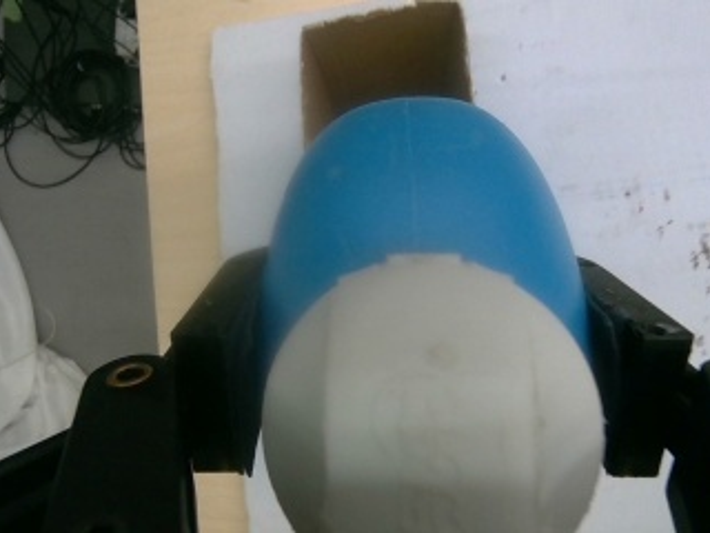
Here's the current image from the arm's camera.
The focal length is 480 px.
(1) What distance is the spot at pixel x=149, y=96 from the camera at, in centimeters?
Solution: Maybe 50.8 centimeters.
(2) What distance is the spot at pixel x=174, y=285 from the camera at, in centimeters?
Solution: Maybe 49.4 centimeters.
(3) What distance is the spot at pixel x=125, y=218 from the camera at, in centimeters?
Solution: Maybe 124.4 centimeters.
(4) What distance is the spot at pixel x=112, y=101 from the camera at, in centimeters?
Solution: Maybe 119.1 centimeters.
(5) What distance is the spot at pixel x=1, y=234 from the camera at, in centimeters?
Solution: Maybe 128.6 centimeters.
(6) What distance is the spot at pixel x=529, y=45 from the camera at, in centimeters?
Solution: Maybe 43.2 centimeters.
